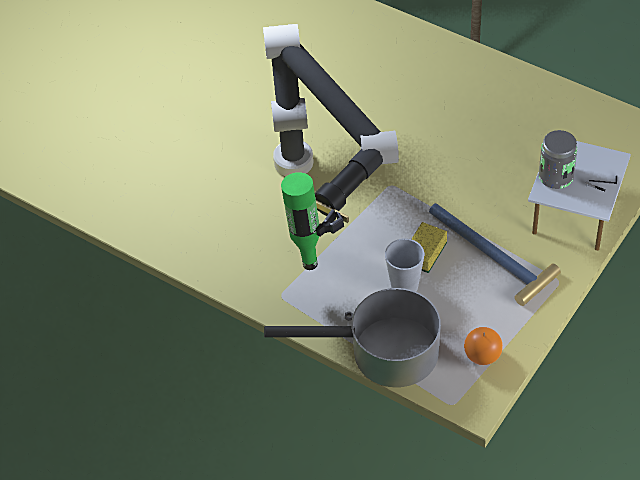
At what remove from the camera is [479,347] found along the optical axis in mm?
2881

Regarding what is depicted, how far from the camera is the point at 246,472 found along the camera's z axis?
371.0 centimetres

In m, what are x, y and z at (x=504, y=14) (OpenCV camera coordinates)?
(0.569, -0.695, 4.666)

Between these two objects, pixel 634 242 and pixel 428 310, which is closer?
pixel 428 310

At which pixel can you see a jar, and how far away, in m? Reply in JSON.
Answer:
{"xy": [558, 159], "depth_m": 2.964}

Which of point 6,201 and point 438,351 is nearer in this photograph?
point 438,351

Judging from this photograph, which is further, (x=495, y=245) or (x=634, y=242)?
(x=634, y=242)

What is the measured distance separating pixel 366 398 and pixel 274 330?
1020 millimetres

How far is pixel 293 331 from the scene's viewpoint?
9.381 ft

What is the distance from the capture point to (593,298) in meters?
3.986

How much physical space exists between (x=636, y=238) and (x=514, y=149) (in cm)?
96.2

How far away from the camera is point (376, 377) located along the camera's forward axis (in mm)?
2897

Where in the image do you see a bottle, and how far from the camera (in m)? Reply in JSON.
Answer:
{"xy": [302, 215], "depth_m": 2.846}

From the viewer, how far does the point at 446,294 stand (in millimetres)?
3037

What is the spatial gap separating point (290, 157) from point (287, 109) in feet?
0.449

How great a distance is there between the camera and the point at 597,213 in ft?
9.814

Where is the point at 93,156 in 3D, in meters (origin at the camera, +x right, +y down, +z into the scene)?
(-0.496, -0.183, 3.312)

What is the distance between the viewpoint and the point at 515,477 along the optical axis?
3668 millimetres

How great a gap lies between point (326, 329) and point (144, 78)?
35.19 inches
